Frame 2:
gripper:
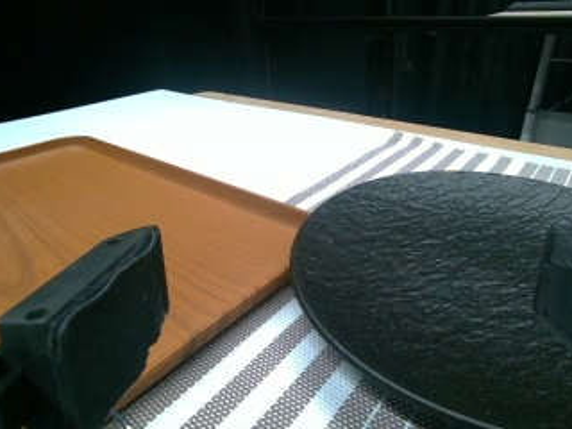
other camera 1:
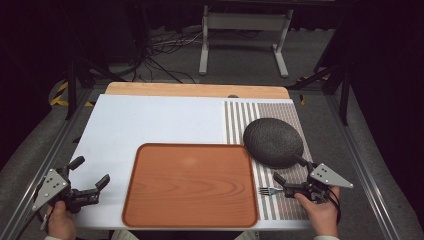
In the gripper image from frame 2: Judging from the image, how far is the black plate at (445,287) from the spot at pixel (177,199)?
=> About 21.9 cm
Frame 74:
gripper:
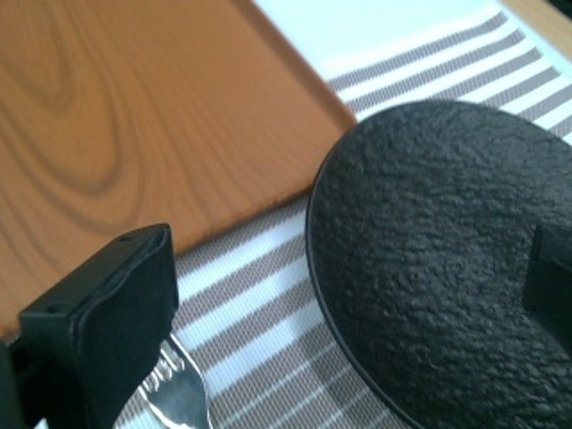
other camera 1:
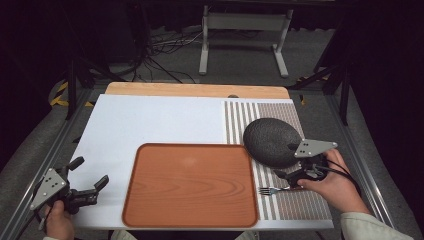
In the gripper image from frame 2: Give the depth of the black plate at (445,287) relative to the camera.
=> About 19.4 cm
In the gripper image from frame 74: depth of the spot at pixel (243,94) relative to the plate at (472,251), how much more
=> About 4.8 cm
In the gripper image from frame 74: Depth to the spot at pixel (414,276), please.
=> About 19.9 cm
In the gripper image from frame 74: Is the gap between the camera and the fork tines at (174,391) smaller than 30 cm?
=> Yes
